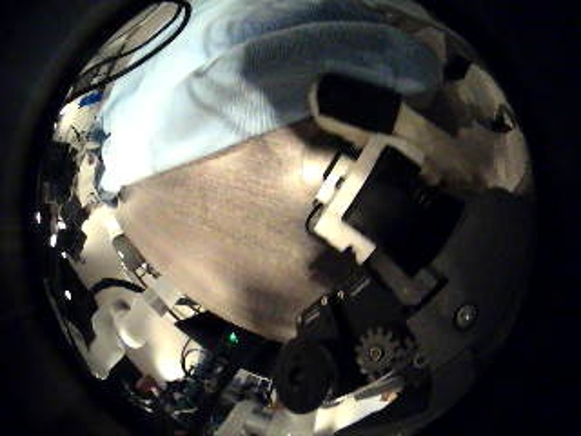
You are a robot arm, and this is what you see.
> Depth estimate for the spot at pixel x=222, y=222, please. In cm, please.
~9.1cm.
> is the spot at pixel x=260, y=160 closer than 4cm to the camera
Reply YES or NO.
NO.
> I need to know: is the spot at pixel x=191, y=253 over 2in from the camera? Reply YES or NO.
YES.
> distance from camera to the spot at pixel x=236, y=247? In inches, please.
~3.8in.
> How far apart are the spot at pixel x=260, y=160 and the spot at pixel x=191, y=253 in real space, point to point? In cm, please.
~12.8cm.
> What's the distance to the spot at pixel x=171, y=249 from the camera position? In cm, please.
~14.4cm.
